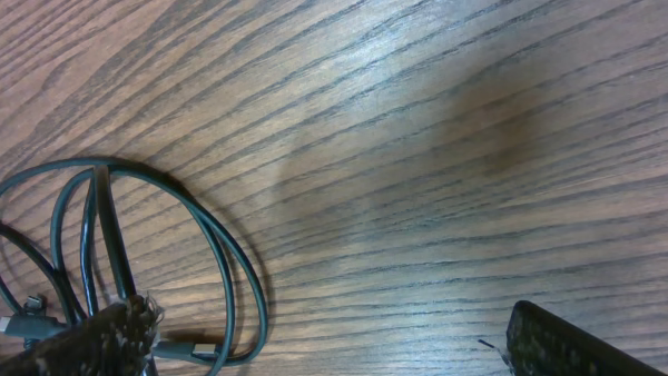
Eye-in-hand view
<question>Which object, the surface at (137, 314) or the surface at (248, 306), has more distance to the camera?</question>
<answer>the surface at (248, 306)</answer>
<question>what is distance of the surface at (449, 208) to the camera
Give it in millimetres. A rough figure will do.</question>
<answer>140mm</answer>
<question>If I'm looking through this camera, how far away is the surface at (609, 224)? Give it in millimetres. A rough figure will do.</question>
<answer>126mm</answer>
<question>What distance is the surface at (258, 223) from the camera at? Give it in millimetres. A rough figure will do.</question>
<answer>166mm</answer>
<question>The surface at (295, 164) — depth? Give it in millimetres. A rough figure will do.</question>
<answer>152mm</answer>
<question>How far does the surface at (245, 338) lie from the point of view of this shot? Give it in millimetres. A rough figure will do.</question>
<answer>189mm</answer>
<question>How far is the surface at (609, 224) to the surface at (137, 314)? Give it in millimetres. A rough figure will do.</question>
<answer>151mm</answer>
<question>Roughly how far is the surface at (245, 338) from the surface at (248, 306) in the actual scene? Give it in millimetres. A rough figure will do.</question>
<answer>21mm</answer>
